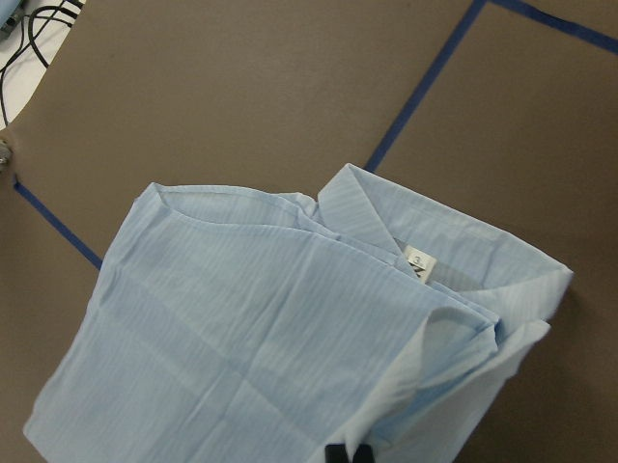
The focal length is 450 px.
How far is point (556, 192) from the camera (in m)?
0.324
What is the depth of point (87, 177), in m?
0.478
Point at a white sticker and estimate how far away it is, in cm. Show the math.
Position in the image: (419, 259)
Edge pixels: (406, 258), (431, 271)
Apparent size = sqrt((431 - 406)^2 + (271 - 258)^2) = 28 px
True size: about 2.1 cm
Distance from the camera = focal length * true size / apparent size = 450 * 2.1 / 28 = 33.8 cm
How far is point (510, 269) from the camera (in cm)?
32.4
